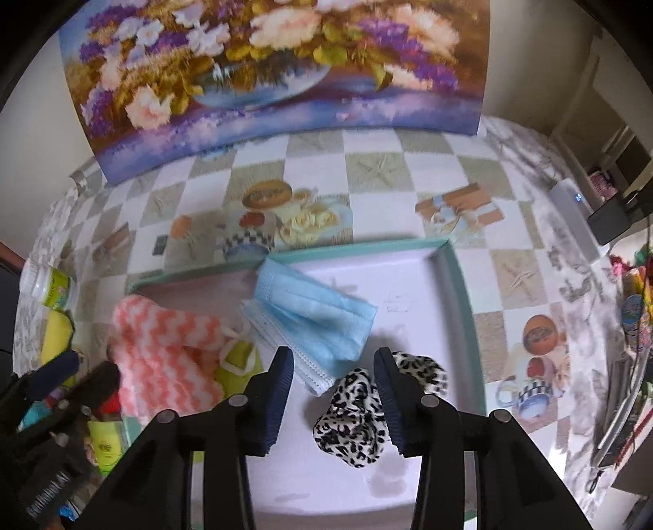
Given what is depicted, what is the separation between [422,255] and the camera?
20.1 cm

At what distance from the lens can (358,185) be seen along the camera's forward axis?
23.5 cm

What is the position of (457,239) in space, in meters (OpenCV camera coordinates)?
(0.119, -0.045, 0.211)

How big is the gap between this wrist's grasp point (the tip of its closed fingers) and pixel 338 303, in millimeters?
50

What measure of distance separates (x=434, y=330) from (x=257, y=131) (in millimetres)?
302

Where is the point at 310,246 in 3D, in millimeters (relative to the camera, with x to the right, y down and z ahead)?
(-18, -35, 217)

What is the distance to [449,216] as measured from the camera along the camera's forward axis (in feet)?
0.716

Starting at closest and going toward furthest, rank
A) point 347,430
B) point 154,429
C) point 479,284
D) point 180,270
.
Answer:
1. point 154,429
2. point 347,430
3. point 479,284
4. point 180,270

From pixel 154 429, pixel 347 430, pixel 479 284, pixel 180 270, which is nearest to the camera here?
pixel 154 429

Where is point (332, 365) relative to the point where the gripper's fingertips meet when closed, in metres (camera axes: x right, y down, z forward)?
(0.000, 0.018, 0.039)

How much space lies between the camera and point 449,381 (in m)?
0.171

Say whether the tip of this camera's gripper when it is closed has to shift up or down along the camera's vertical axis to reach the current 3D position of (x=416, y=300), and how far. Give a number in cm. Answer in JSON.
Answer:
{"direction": "up", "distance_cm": 2.6}

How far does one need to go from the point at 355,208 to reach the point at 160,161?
0.305 m

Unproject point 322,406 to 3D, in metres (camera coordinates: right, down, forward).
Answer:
(-0.006, 0.089, 0.173)

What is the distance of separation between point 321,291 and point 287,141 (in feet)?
0.682

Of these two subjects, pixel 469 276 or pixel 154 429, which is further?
pixel 469 276

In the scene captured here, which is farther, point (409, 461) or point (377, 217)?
point (377, 217)

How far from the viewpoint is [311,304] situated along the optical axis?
0.557 ft

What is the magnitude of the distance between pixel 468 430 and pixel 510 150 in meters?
0.371

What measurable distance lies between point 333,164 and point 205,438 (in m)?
0.261

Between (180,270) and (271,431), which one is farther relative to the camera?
(180,270)

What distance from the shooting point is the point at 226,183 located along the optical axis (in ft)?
0.827

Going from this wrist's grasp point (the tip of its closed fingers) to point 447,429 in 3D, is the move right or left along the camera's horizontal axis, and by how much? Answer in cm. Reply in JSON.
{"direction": "right", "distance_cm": 3.4}

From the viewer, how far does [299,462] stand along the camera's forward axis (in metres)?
0.159

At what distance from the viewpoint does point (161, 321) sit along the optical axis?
0.469ft

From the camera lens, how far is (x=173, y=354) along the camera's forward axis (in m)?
0.153

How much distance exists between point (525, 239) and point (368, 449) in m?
0.252
